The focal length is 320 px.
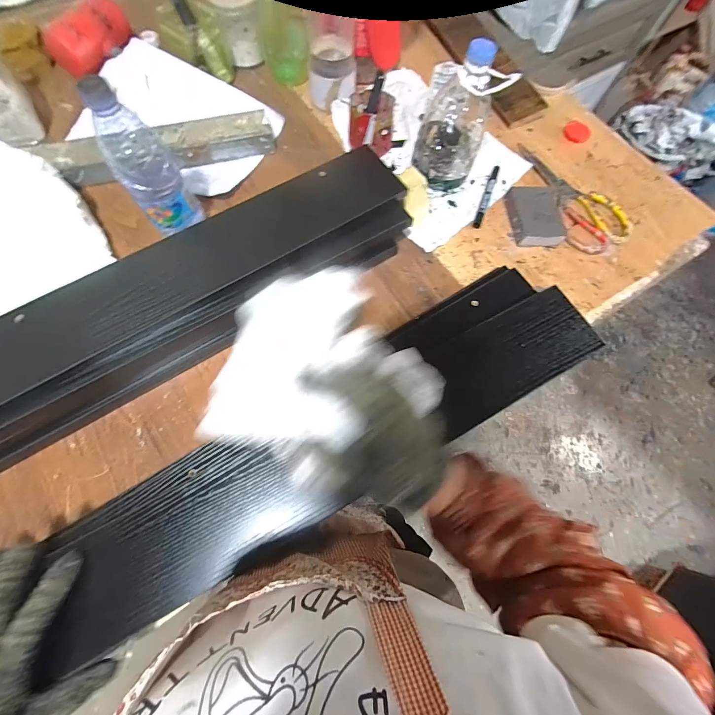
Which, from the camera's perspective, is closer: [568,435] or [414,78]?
[414,78]

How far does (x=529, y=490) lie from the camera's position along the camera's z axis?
119.4 cm

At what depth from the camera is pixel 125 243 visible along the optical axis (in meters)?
0.46

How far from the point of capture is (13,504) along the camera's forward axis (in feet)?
1.18

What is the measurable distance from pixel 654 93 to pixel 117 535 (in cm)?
263.1

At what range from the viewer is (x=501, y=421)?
4.083ft

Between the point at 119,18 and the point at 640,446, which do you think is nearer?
the point at 119,18

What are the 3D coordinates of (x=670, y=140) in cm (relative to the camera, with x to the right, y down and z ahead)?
(119.6, -83.0, 122.3)

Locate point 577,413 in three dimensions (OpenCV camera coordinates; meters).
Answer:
(0.873, 0.224, 1.272)

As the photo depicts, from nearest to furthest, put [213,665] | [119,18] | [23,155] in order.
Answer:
[213,665] → [23,155] → [119,18]

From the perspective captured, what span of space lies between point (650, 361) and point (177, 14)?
1.85 m

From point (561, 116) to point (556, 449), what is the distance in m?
1.08

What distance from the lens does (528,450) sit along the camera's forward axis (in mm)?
1212

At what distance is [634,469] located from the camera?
1.22 metres

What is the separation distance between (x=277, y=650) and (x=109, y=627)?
0.705 feet

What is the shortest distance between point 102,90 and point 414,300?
40.5cm

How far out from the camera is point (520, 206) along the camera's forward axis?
0.50m

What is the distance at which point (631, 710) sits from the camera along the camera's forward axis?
0.15m

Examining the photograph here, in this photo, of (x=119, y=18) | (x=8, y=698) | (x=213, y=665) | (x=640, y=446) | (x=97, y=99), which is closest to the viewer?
(x=213, y=665)

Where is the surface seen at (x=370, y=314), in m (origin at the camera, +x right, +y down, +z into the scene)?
(0.018, -0.061, 0.450)

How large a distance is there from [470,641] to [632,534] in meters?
1.40

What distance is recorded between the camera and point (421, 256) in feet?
1.60
